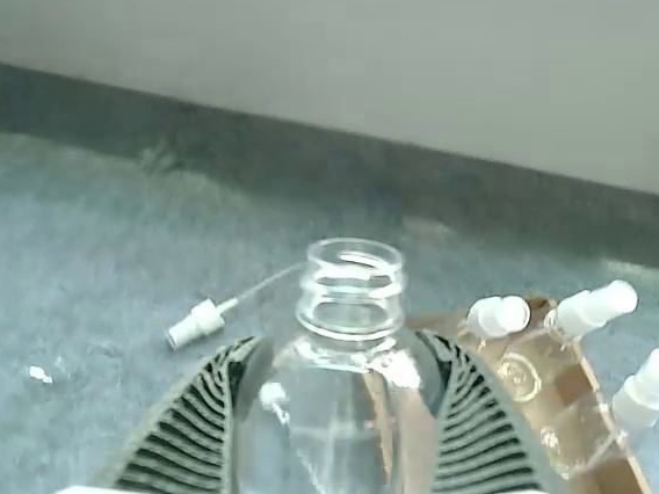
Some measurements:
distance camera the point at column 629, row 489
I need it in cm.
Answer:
32.8 cm
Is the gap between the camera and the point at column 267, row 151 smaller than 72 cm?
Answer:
yes
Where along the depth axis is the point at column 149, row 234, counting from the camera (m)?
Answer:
0.463 m
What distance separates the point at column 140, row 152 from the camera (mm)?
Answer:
517 mm
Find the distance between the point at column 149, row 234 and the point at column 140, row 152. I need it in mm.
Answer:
100 mm
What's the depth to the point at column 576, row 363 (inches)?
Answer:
14.5 in
